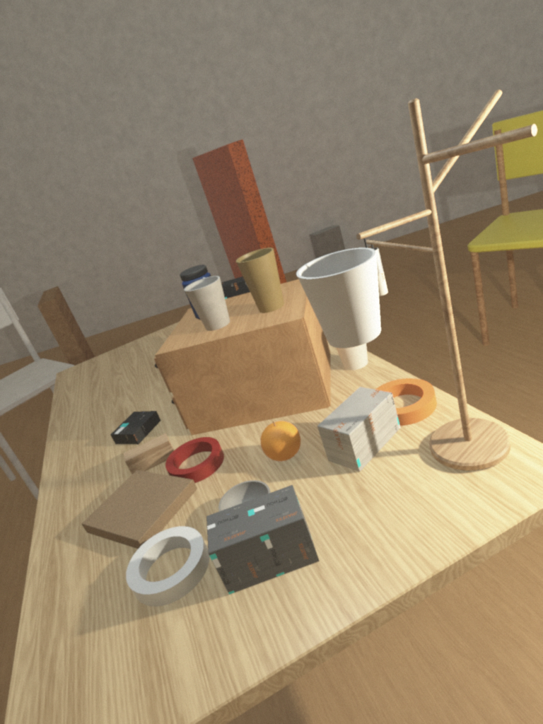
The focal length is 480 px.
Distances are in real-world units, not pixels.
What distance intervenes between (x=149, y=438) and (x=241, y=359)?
29.9cm

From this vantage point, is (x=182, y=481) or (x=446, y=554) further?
(x=182, y=481)

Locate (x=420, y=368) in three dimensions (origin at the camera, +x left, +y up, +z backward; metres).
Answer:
(-0.659, -0.027, -2.110)

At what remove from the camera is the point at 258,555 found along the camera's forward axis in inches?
22.91

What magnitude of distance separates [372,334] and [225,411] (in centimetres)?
50.3

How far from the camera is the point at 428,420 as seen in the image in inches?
30.95

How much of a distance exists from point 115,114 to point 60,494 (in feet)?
11.570

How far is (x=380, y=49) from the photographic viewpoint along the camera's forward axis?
11.614 feet

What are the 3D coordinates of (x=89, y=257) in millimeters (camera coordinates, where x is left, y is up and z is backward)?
(1549, 887, -4058)

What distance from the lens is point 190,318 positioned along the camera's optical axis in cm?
104.4

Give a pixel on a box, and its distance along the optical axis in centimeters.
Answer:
(139, 508), 77.9 centimeters

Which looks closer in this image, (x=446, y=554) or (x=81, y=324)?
(x=446, y=554)

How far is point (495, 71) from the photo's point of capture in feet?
11.936

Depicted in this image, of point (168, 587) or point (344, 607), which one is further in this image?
point (168, 587)

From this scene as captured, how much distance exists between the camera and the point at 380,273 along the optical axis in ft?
2.167

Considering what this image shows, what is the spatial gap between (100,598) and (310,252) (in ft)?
12.294

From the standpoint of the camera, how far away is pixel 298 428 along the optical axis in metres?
0.881

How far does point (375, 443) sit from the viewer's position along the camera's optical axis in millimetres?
746
